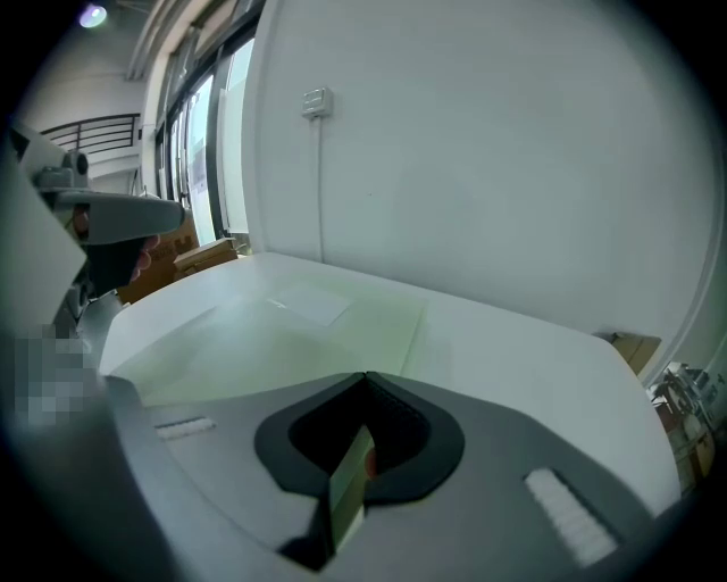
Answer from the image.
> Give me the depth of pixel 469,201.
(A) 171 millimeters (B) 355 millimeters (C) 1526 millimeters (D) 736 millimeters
B
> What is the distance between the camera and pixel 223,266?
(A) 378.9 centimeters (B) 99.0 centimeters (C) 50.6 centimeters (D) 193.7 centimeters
C
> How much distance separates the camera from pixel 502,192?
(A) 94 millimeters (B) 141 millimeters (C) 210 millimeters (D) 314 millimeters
D
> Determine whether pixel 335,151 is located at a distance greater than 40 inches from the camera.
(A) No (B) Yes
A
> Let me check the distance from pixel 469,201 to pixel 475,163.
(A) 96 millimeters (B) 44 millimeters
A
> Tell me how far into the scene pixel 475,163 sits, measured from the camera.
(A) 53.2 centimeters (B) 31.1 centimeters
B
